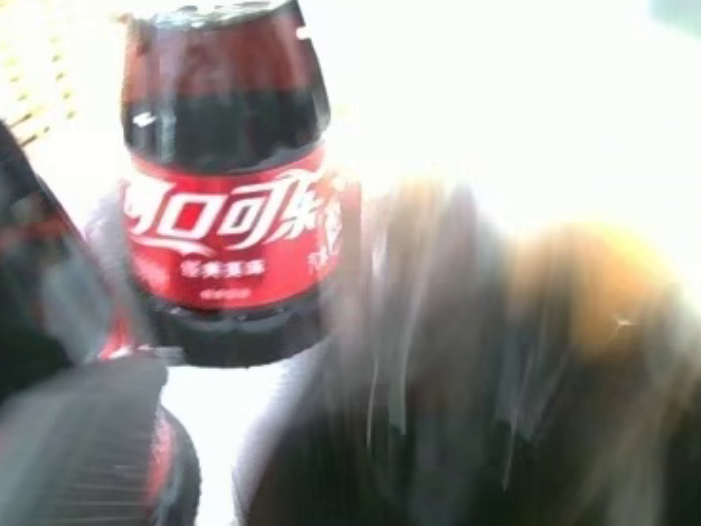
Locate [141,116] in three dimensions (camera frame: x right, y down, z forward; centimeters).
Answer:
(-4.2, -2.9, 15.5)

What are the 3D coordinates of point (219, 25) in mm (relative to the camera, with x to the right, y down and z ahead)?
(-25, -46, 148)

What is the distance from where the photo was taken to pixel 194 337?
6.59 inches

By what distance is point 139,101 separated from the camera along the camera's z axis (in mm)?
154

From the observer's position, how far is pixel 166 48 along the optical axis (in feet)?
0.49

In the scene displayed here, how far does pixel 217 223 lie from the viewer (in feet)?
0.52

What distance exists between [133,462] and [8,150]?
0.160 feet

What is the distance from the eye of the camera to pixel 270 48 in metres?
0.15

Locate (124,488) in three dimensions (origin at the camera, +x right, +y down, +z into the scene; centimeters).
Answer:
(-2.5, 2.5, 8.1)

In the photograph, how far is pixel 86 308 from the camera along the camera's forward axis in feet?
0.37

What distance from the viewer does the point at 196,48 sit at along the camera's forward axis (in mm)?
149

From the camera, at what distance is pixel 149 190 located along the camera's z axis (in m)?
0.16

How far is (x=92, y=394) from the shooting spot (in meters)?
0.08
